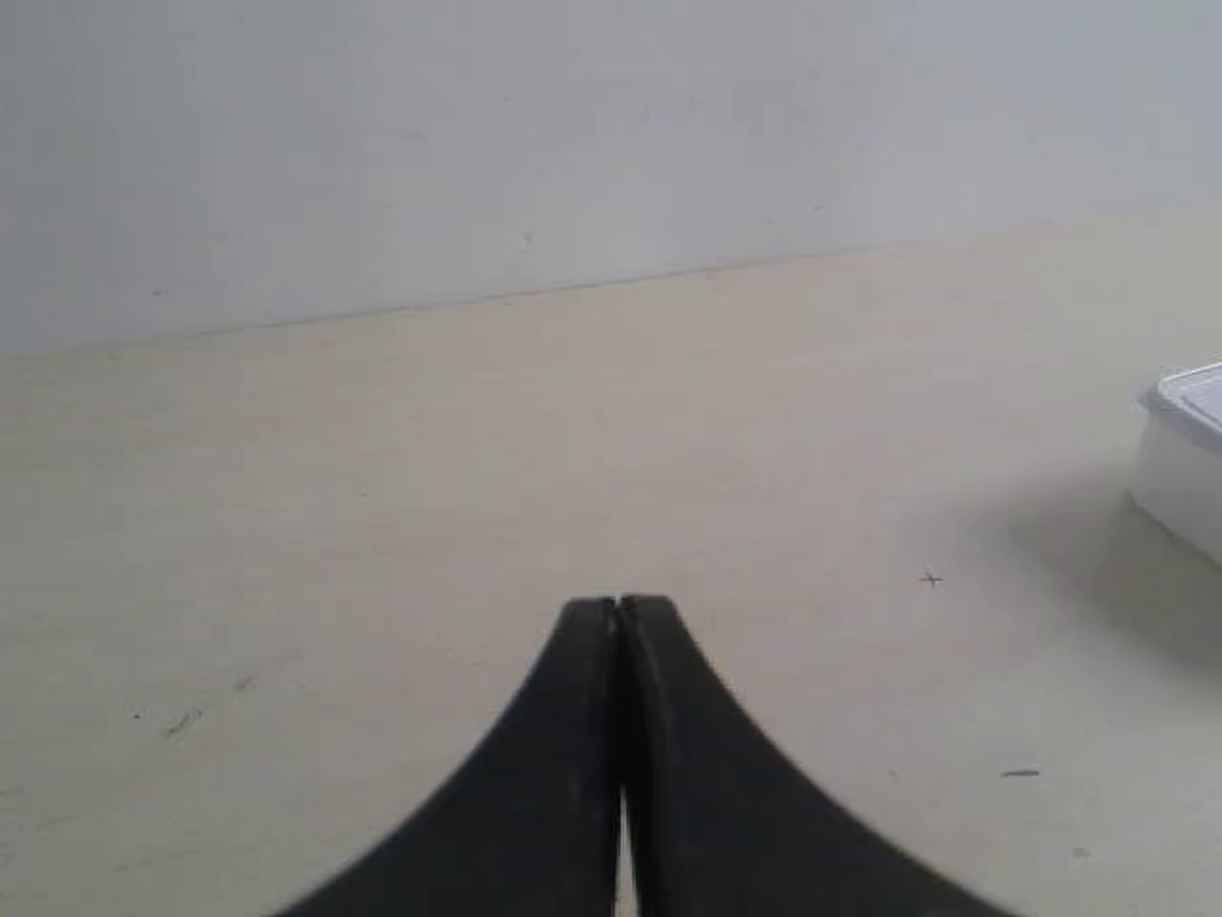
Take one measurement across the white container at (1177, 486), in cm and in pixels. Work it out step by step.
Physical size ≈ 7.7 cm
Edge pixels: (1177, 375), (1177, 533)
Size in pixels = 533 − 375 = 158 px
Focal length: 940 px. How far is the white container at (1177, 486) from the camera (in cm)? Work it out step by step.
Distance = focal length × physical size / size in pixels = 940 × 7.7 / 158 = 45.8 cm
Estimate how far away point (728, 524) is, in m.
0.463
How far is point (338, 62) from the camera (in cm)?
59.6
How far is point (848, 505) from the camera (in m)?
0.476
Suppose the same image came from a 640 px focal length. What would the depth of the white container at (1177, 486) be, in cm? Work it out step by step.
Distance = focal length × physical size / size in pixels = 640 × 7.7 / 158 = 31.2 cm
